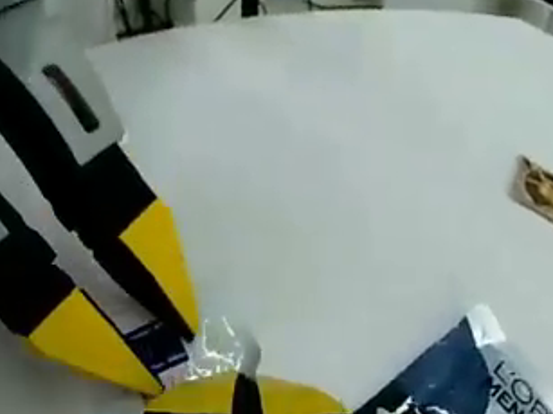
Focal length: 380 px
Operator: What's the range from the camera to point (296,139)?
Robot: roughly 24.0 cm
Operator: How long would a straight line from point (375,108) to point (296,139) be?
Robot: roughly 8.1 cm
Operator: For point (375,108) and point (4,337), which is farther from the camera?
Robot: point (375,108)
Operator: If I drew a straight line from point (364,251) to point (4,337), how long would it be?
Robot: roughly 16.5 cm
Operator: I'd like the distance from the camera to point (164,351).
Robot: roughly 12.8 cm
